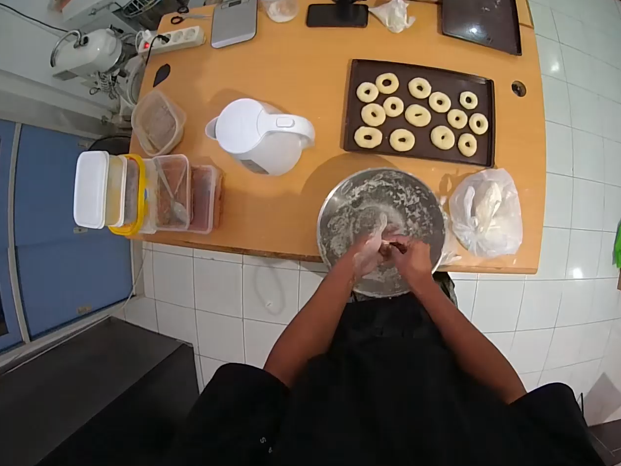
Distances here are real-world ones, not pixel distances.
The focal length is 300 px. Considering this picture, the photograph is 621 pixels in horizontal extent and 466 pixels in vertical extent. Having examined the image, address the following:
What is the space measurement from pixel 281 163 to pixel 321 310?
0.347 metres

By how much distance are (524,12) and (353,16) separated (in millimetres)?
535

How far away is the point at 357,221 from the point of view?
0.695 m

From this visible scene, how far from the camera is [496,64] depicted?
1.949 ft

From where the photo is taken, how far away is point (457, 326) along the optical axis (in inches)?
17.08

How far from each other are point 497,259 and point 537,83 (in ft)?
1.676

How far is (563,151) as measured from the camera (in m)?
1.190

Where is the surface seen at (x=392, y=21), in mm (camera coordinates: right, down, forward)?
(187, -526, 601)

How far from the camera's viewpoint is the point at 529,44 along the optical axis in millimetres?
558

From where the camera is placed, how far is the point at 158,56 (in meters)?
0.731

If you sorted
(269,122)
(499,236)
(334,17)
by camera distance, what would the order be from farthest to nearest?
(334,17)
(499,236)
(269,122)

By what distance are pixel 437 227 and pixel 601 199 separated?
151.5 centimetres

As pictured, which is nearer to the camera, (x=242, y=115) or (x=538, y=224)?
(x=242, y=115)

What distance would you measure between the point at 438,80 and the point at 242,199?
576 mm

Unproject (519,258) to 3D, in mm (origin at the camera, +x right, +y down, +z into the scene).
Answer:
(527, 72, 638)

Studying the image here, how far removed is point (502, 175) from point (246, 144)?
1.927 ft

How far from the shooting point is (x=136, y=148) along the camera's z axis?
2.441 feet

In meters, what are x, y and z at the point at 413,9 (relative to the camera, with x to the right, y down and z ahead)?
(0.257, -0.601, 0.615)

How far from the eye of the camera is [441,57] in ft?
2.031

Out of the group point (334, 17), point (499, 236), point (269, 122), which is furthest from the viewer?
point (334, 17)

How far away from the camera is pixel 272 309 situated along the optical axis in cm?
152.7

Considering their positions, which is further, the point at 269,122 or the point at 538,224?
the point at 538,224
